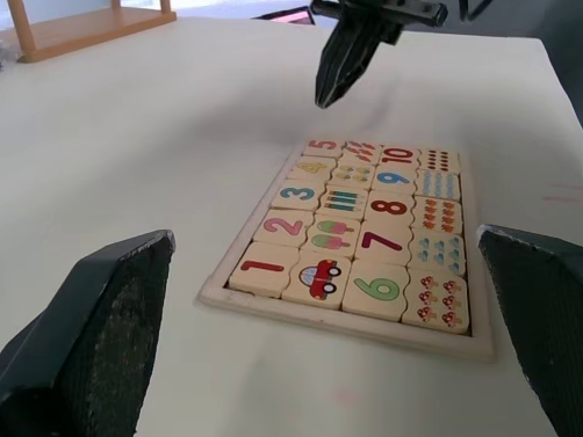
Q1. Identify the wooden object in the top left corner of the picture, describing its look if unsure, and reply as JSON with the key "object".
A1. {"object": "light brown wooden frame or stand"}

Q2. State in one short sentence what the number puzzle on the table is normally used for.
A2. It is used to help children learn numbers and counting.

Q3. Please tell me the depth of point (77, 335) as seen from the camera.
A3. About 6 cm from the camera.

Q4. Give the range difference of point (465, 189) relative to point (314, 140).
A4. -6 cm, approximately.

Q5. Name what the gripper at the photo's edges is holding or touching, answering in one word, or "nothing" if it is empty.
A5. Nothing

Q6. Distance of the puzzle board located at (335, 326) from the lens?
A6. Depth: 20 cm.

